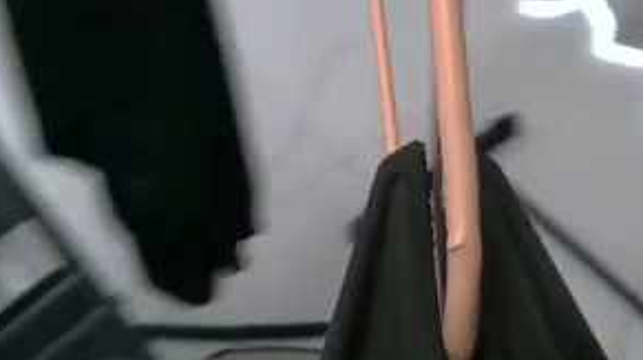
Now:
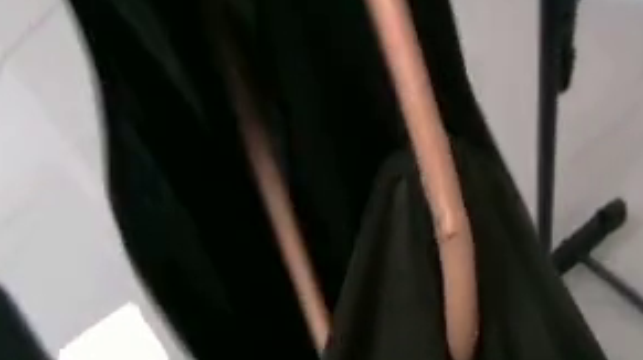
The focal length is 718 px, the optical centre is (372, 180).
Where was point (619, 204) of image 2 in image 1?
[514, 119]
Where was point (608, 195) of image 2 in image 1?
[505, 112]
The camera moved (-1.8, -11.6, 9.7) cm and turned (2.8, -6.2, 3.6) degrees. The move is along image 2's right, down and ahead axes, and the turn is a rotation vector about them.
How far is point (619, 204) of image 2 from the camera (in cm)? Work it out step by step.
Match in image 1: (514, 119)
Lens distortion: small
Corrected for the turn = (514, 119) rotated by (-2.8, 6.2, -3.6) degrees = (593, 142)
Shift in y = 142 - 204 = -62 px
Pixels from centre = 142 - 180 = -38 px
Depth = (focal length * move down - pixels from centre * move ahead) / shift = (718 * (-11.6) - (-38) * 9.7) / (-62) = (-8328.8 - (-368.6)) / (-62) = -7960.2 / (-62) = 128.4 cm
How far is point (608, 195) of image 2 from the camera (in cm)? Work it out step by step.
Match in image 1: (505, 112)
Lens distortion: small
Corrected for the turn = (505, 112) rotated by (-2.8, 6.2, -3.6) degrees = (583, 135)
Shift in y = 135 - 195 = -60 px
Pixels from centre = 135 - 180 = -45 px
Depth = (focal length * move down - pixels from centre * move ahead) / shift = (718 * (-11.6) - (-45) * 9.7) / (-60) = (-8328.8 - (-436.5)) / (-60) = -7892.3 / (-60) = 131.5 cm
